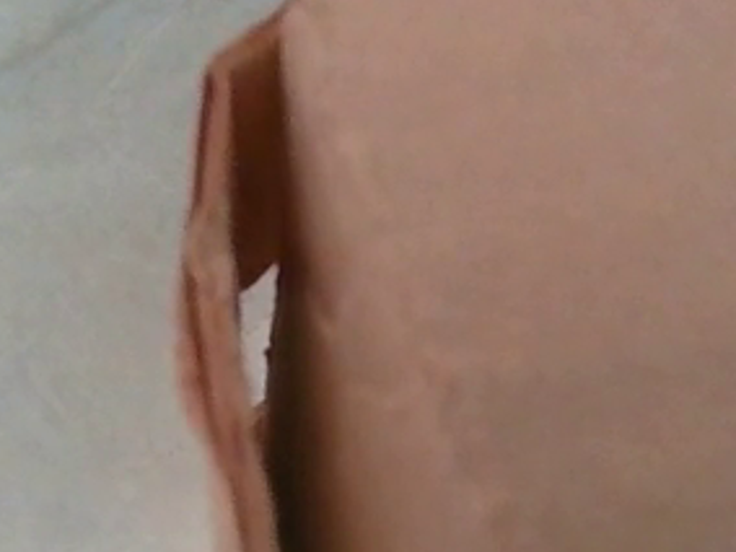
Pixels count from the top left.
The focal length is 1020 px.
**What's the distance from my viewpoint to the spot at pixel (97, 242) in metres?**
The distance between the lens and the spot at pixel (97, 242) is 0.195 meters.

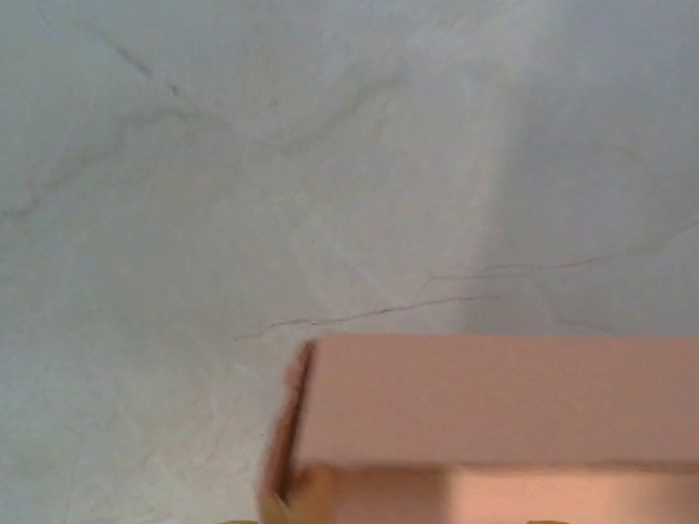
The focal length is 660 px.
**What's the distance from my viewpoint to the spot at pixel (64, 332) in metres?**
The distance between the lens and the spot at pixel (64, 332) is 0.159 meters.

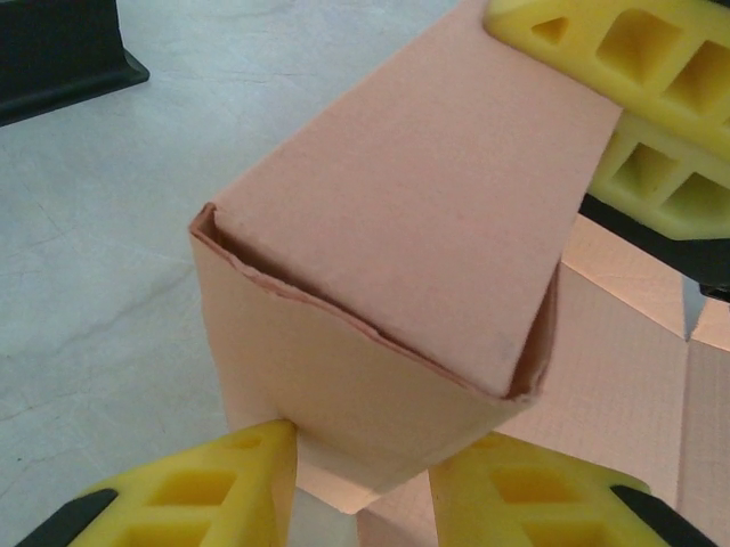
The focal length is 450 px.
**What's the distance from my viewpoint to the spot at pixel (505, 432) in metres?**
The distance between the lens and the spot at pixel (505, 432) is 0.156 meters.

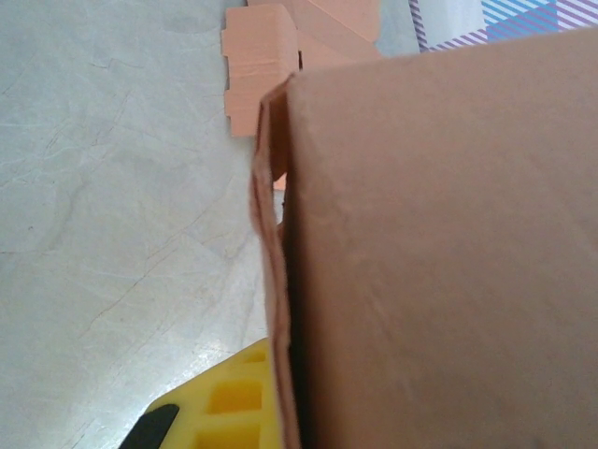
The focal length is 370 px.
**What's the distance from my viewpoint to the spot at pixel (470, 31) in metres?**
The distance between the lens and the spot at pixel (470, 31) is 0.569 meters.

